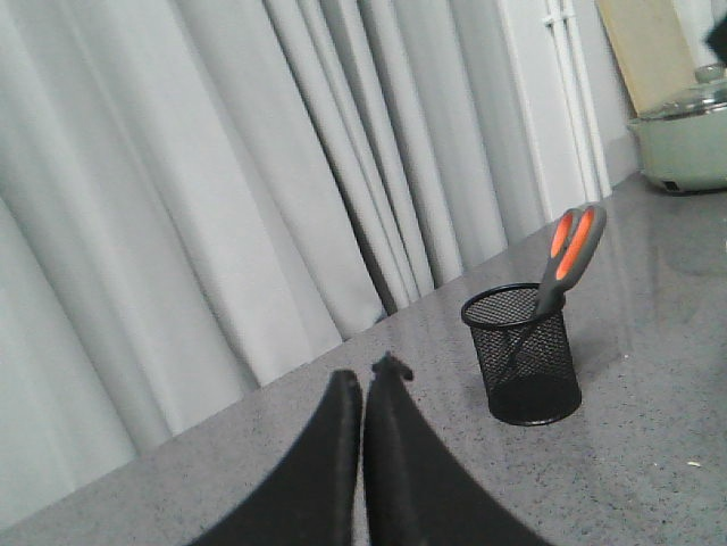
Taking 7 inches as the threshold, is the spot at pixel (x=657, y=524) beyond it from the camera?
Yep.
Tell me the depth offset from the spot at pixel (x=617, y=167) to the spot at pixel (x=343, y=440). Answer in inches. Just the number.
-41.8
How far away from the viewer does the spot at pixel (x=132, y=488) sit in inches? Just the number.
21.7
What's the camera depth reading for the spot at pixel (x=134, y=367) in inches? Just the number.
23.6
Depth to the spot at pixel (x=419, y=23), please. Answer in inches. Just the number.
33.5
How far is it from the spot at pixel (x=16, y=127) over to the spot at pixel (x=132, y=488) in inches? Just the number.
14.3
